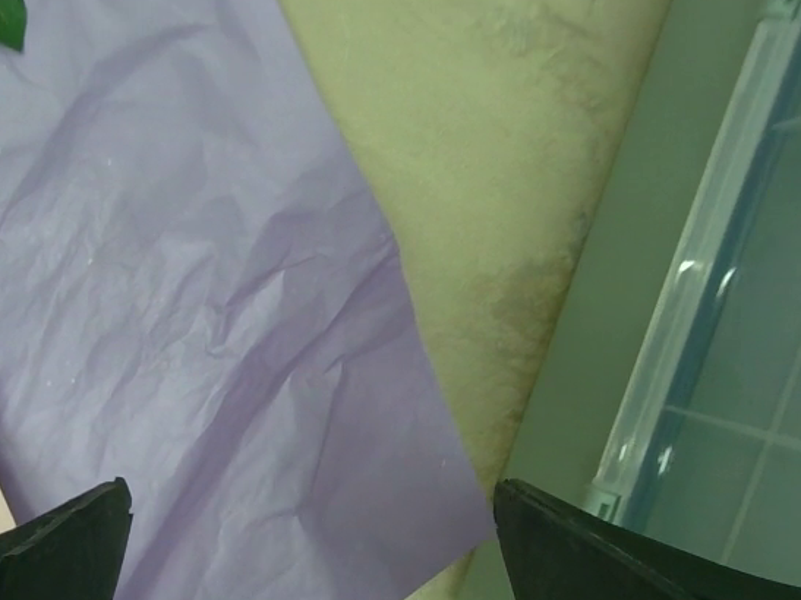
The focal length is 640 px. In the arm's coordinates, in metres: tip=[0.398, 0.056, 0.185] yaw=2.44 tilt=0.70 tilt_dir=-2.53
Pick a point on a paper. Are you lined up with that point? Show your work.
Paper: pixel (114, 174)
Spot straight below the gripper: (241, 391)
Offset right in the image ≈ -0.057 m
Offset up in the image ≈ 0.103 m
Image right, in the arm's axes = (cos(yaw), sin(yaw)) = (cos(2.44), sin(2.44)) = (-0.764, 0.645)
Image up, in the arm's axes = (-sin(yaw), cos(yaw)) = (-0.645, -0.764)
Move = offset right × image right + offset up × image up = -0.057 × (-0.764, 0.645) + 0.103 × (-0.645, -0.764) = (-0.023, -0.115) m
New position = tip + move = (0.398, 0.056) + (-0.023, -0.115) = (0.375, -0.059) m
Length of the move = √((-0.023)² + (-0.115)²) = 0.117 m
Lined up (within 0.02 m)? 0.117 ≥ 0.02, so no
